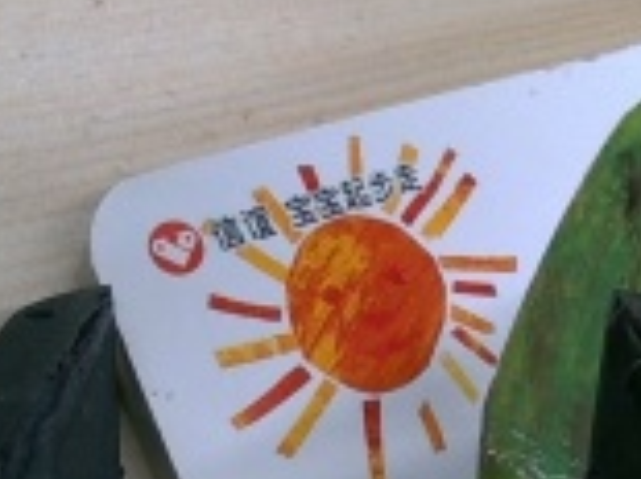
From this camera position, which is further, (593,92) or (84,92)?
(593,92)

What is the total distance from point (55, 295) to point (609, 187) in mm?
85

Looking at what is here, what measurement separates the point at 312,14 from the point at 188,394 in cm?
6.4

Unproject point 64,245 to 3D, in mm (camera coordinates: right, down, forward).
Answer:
(-32, 1, 111)

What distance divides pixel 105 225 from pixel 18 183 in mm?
12

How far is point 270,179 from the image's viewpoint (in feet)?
0.413

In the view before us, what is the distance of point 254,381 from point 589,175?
0.063 m

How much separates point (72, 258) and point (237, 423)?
2.9cm

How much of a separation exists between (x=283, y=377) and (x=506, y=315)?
36 mm

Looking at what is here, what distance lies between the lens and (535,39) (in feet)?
0.527

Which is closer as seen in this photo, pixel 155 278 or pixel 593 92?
pixel 155 278

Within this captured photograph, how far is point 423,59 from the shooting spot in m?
0.148

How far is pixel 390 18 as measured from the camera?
14.8cm

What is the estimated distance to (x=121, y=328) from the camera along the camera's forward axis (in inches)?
4.32

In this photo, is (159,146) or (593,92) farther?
(593,92)

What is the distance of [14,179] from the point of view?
0.112 m

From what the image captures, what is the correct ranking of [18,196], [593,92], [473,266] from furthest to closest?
1. [593,92]
2. [473,266]
3. [18,196]

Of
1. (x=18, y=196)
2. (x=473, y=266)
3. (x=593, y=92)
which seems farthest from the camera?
(x=593, y=92)

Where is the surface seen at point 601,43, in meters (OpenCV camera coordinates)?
(0.051, -0.035, 0.167)

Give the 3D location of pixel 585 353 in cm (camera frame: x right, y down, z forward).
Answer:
(3.7, 1.6, 12.7)

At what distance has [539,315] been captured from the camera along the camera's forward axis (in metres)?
0.130

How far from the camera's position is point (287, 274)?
0.122 metres

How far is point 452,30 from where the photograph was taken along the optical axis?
153mm
